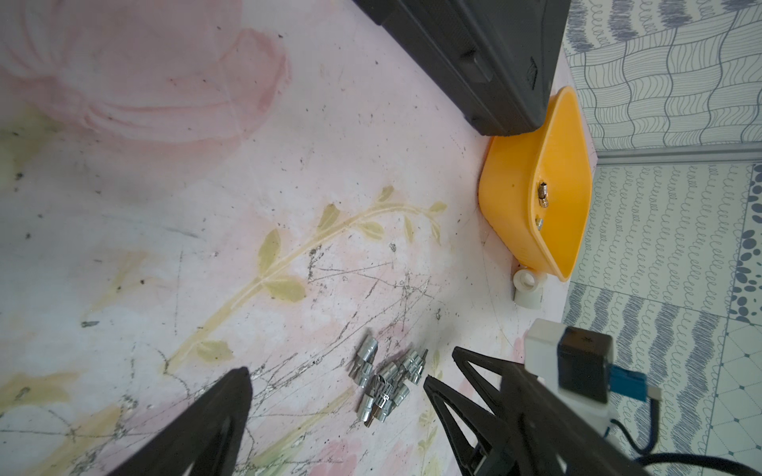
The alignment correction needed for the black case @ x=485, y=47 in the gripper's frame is 2.9 inches to the right and 4.4 inches up.
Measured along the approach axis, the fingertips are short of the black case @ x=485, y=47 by 6.1 inches.
